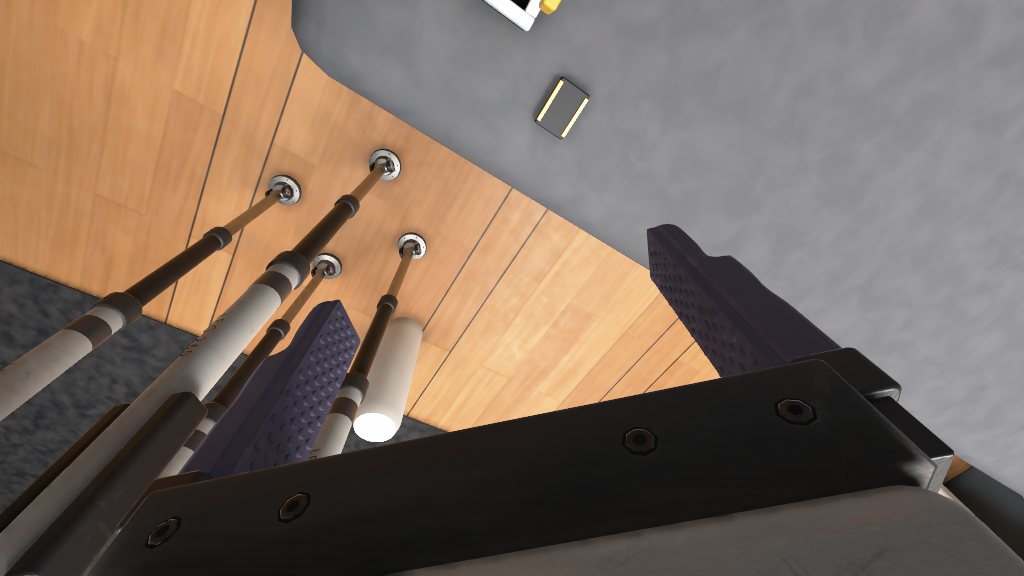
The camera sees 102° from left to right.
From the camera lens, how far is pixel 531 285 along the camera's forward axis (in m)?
1.557

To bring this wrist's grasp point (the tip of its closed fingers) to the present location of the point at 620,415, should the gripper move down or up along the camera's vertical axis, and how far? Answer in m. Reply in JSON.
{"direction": "down", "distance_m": 0.019}

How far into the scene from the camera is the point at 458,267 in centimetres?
150.7

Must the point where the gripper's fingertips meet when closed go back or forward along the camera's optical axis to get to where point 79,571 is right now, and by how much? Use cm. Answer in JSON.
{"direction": "forward", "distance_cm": 14.7}

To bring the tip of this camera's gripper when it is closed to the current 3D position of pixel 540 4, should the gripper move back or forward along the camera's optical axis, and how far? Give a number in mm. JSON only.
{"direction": "forward", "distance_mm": 180}

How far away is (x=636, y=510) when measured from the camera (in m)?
0.049

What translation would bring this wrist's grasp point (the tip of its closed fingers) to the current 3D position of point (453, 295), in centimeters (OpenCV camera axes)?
(-21.2, 2.8, 141.0)

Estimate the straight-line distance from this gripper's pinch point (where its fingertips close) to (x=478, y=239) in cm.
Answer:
132.1

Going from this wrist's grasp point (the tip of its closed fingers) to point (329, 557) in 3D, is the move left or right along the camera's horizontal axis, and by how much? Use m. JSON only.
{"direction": "left", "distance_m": 0.017}

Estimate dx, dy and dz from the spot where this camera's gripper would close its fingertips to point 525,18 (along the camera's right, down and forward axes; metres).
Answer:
(0.019, -0.255, 0.244)

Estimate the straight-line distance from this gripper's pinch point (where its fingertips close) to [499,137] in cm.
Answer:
38.6

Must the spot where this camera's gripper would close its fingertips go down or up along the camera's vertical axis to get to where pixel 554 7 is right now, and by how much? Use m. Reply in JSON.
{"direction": "up", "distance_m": 0.212}

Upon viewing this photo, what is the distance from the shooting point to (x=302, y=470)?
6.7 cm

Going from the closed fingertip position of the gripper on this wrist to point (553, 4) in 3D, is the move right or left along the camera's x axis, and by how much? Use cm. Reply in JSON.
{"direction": "right", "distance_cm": 3.7}

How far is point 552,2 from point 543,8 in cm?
2.1

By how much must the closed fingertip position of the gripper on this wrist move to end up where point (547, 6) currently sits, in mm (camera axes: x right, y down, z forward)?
(33, -213, 165)

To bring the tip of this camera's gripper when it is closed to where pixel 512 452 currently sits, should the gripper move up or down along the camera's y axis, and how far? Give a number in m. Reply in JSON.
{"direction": "down", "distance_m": 0.024}

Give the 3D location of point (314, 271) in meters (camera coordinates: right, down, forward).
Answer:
(-0.669, -0.056, 1.418)
